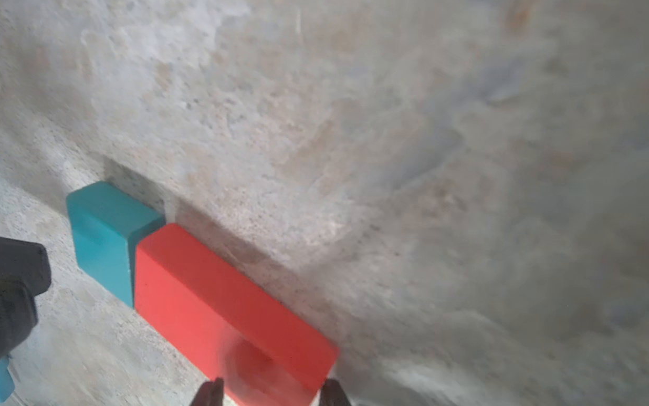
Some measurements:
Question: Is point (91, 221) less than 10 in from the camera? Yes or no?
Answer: yes

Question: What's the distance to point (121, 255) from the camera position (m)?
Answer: approx. 0.099 m

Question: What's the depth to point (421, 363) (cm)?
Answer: approx. 8.9 cm

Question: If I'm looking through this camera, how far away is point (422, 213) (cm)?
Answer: approx. 7.4 cm

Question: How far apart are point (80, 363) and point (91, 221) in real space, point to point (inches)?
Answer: approx. 6.7 in

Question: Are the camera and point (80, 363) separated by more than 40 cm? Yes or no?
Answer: no

